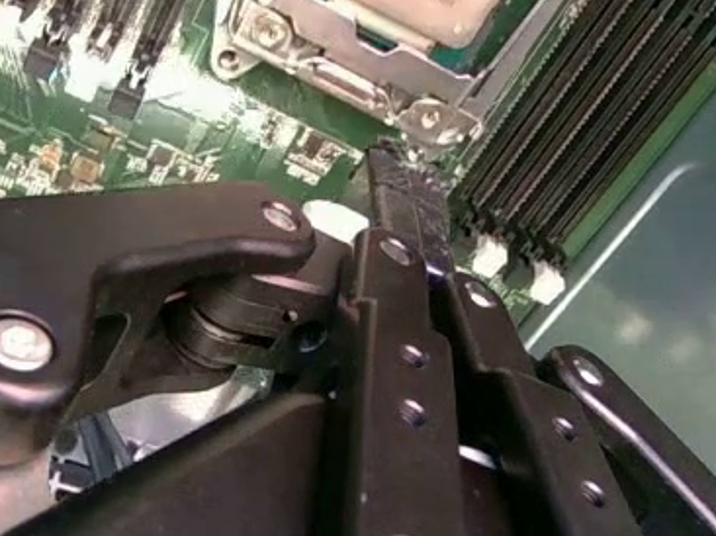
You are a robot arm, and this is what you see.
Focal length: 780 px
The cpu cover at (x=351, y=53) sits 18.9 centimeters from the camera.
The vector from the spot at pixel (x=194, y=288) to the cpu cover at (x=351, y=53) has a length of 10.1 centimeters.
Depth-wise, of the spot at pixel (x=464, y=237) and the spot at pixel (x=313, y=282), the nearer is the spot at pixel (x=313, y=282).
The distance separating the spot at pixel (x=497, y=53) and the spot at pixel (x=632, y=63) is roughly 3.7 centimeters.
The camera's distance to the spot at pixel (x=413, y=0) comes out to 18.2 centimeters.
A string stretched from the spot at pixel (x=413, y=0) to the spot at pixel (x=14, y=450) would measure 14.5 centimeters.
